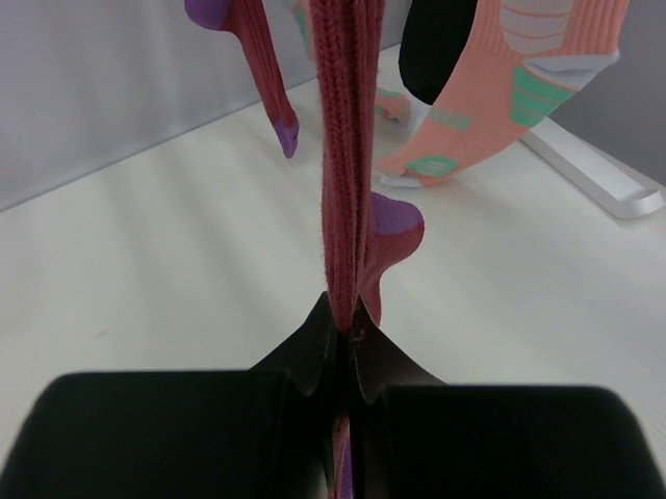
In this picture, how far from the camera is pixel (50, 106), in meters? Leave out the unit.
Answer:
0.459
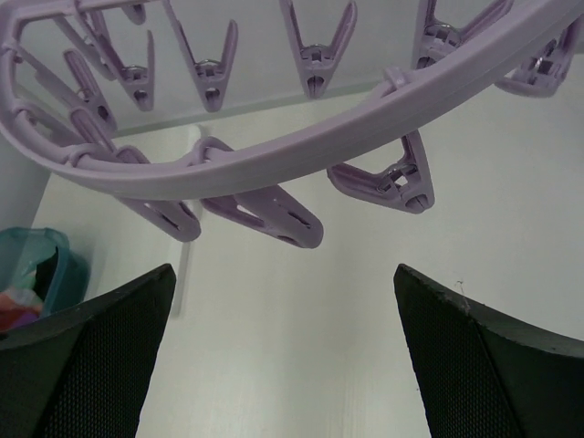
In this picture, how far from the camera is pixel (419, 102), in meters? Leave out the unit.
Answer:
0.097
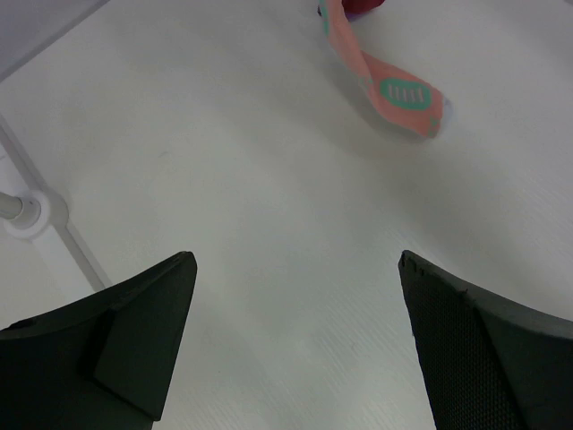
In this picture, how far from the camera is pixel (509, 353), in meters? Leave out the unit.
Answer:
0.071
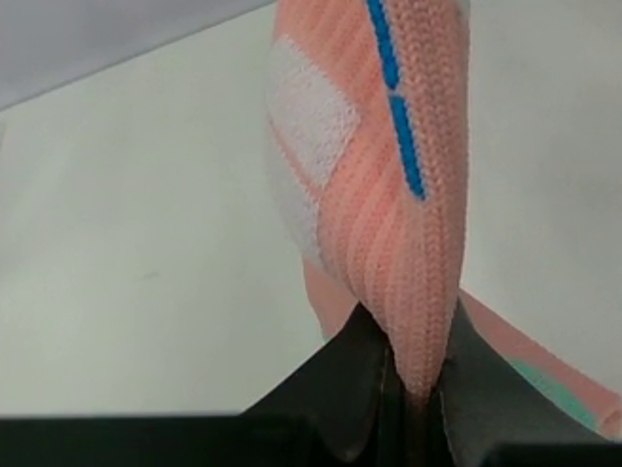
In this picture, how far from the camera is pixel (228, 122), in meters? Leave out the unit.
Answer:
0.523
